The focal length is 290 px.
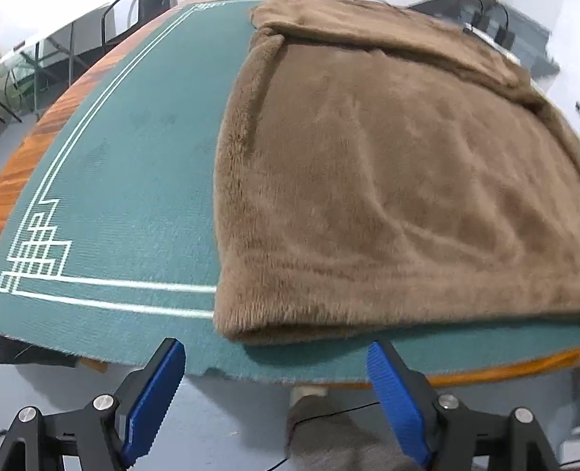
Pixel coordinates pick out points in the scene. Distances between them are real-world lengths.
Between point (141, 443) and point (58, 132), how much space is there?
337mm

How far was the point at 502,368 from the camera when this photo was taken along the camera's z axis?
0.132 meters

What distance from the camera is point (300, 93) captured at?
23.0cm

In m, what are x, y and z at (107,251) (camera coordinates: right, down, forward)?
(-0.116, 0.008, 0.159)

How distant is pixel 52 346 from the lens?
124mm

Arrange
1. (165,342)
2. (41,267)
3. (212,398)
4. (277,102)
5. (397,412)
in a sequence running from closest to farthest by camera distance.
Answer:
1. (397,412)
2. (165,342)
3. (41,267)
4. (277,102)
5. (212,398)

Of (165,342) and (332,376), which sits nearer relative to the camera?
(165,342)

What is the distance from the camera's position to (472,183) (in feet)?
0.617

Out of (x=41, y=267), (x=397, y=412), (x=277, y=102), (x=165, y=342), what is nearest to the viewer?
(x=397, y=412)

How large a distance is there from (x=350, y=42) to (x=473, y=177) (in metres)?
0.247

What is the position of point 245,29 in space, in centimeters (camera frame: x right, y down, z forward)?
(-6.4, -33.0, 37.4)

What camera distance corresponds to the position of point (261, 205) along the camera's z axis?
0.521 feet

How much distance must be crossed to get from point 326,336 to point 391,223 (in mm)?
74

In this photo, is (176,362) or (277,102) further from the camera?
(277,102)

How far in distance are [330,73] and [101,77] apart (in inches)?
12.28

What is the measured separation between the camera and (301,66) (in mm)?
264

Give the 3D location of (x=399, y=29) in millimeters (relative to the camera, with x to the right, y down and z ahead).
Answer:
(181, -342, 365)

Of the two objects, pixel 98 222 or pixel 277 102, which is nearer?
pixel 98 222

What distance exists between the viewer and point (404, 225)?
162 mm

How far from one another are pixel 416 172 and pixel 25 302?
288 mm

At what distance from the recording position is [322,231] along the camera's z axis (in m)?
0.154

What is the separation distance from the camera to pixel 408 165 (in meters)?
0.190

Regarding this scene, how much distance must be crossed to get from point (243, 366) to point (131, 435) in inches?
3.06
